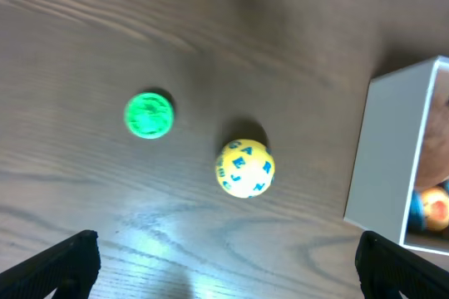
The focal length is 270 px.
> To reach the green round toy at pixel <149, 111> starting at the brown plush toy at pixel <446, 145>, which would be the wrong way to move in the image, right or left?
right
> If the wrist rolled 180 degrees so the camera is upside down, would the green round toy at pixel <149, 111> show up to the left or right of the brown plush toy at pixel <446, 145>?
right
